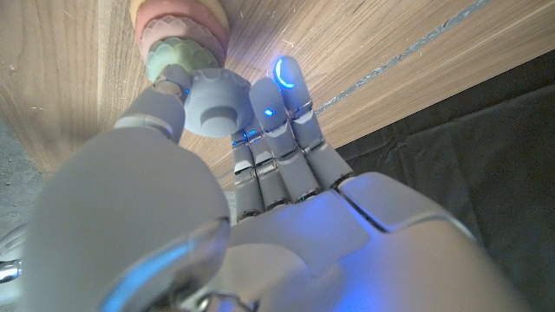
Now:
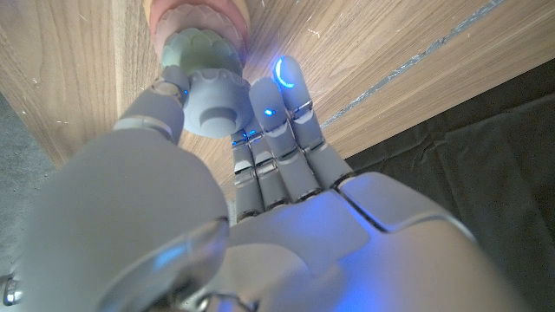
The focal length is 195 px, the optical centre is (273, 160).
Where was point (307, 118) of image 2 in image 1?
moved
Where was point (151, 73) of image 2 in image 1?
[134, 67]
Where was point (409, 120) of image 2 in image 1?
[377, 122]
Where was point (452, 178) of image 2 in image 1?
[409, 175]
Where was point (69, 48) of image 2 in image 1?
[51, 39]
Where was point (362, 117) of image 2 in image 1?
[335, 118]
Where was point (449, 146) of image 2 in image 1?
[409, 147]
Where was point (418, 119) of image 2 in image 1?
[385, 122]
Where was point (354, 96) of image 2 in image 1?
[326, 99]
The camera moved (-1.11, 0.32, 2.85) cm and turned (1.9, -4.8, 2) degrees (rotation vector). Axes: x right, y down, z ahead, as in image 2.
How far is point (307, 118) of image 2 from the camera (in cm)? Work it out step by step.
In image 1: it moved, so can't triangulate
Depth ≈ 11.2 cm
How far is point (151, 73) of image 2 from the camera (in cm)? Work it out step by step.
In image 1: (134, 67)
Lens distortion: small, but non-square pixels can throw off triangulation
Depth ≈ 23.4 cm
